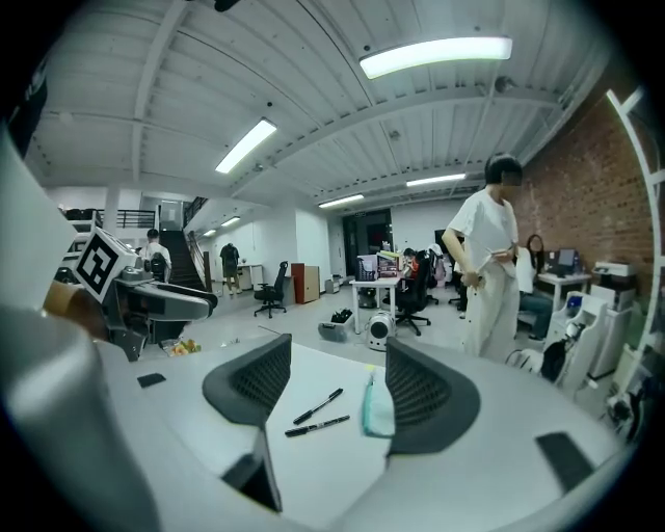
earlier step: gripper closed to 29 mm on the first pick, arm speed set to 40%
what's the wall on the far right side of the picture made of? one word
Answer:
brick
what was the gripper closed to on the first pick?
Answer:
29 mm
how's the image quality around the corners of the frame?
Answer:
dark, heavy fisheye vignetting
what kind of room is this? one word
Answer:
office
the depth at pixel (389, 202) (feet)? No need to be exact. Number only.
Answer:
14
